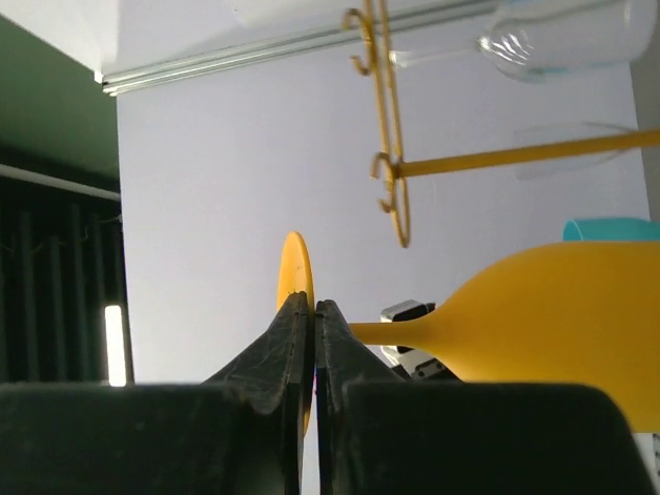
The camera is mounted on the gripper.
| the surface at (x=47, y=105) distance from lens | 1.44 meters |
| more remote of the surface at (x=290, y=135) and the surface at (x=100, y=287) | the surface at (x=100, y=287) |
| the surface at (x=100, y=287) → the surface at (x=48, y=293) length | 0.27 meters |
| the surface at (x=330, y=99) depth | 0.84 meters |
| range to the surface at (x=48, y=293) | 2.00 meters |
